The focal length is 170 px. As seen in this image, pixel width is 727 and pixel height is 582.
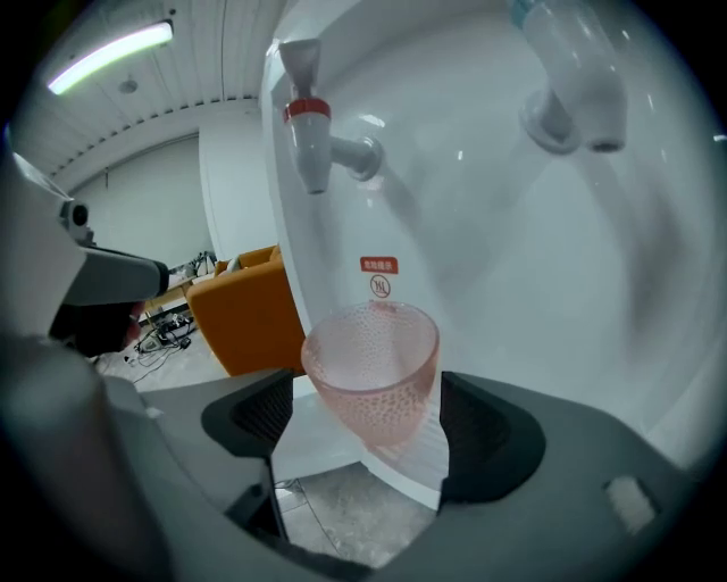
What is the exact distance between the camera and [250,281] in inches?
16.73

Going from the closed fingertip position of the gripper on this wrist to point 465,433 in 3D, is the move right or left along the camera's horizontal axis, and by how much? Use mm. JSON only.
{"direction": "right", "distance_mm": 52}

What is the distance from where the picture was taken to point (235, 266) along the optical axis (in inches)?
62.27

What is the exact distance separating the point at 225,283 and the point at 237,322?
11.9 centimetres

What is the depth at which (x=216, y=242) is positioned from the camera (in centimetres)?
186.8

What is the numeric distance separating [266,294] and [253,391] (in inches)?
18.33

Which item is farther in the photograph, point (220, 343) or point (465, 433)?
point (220, 343)

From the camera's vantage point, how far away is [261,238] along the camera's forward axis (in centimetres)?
214.3

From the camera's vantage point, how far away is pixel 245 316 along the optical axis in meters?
0.44

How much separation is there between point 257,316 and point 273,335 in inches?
3.24

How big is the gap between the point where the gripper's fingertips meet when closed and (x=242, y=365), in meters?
0.57

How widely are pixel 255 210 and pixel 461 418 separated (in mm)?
2763

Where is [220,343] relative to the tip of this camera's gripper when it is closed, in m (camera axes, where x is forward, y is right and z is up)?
(0.304, -0.435, -0.120)

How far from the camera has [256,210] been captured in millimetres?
2027

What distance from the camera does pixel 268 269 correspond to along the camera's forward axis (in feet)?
1.48

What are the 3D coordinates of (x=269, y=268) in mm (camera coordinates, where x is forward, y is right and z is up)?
(455, -282, 50)

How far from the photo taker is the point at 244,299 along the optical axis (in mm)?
427

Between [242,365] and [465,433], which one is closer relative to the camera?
[465,433]

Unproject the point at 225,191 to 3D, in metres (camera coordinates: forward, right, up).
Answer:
(1.773, -1.943, 1.295)

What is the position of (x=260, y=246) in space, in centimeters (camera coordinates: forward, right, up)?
(215.9, -150.4, 56.6)

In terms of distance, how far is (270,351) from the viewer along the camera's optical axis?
1.645ft

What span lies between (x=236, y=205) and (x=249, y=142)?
965mm

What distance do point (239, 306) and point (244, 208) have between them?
2.32m
